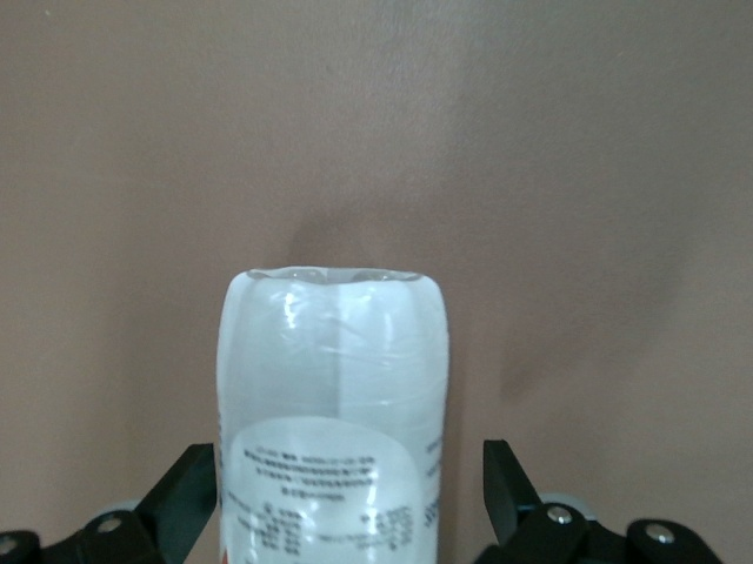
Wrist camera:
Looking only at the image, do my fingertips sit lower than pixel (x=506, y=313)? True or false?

true

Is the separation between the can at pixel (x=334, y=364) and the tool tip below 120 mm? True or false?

true

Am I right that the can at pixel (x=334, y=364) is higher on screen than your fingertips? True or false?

true

